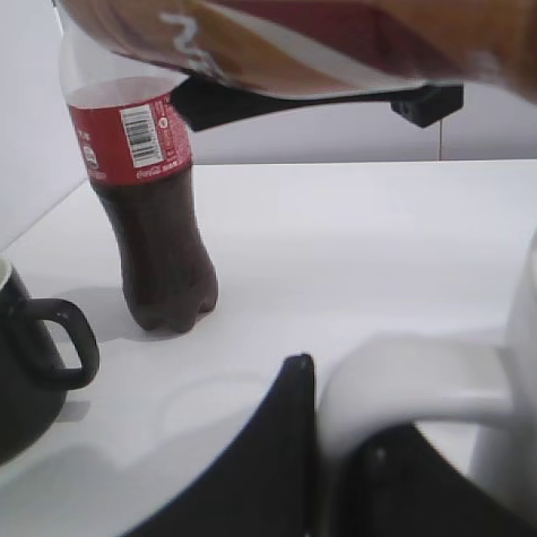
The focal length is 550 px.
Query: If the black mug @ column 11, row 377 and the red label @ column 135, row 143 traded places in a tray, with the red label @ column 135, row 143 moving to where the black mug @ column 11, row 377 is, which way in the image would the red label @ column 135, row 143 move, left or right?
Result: left
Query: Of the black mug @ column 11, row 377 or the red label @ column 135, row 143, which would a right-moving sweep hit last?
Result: the red label
